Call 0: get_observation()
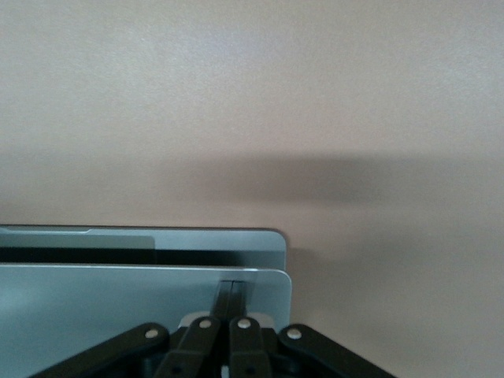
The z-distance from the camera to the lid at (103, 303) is 0.16 m.
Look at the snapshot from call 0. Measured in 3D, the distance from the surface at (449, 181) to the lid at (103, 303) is 0.22 m.
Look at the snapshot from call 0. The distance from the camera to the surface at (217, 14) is 0.17 m.
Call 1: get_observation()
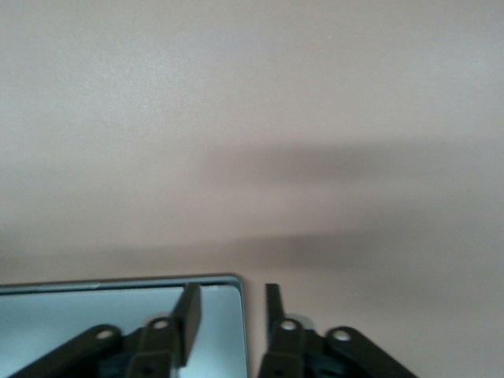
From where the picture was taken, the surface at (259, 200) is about 0.26 m away.
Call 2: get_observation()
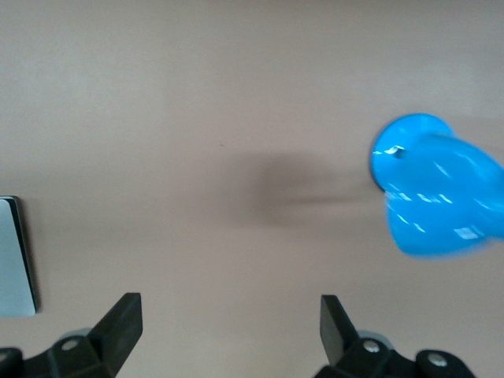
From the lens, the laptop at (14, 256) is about 0.49 m away.
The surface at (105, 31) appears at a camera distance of 0.43 m.
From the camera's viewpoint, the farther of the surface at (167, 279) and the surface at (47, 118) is the surface at (167, 279).
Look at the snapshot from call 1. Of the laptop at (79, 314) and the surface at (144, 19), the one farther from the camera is the laptop at (79, 314).
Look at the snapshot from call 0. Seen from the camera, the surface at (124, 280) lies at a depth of 0.16 m.
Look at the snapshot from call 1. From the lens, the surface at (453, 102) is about 0.24 m away.
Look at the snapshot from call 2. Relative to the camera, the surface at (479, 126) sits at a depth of 0.49 m.
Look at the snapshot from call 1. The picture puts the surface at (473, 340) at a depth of 0.29 m.
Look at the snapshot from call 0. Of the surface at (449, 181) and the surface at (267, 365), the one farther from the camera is the surface at (449, 181).
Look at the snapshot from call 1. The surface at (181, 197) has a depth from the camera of 0.26 m.
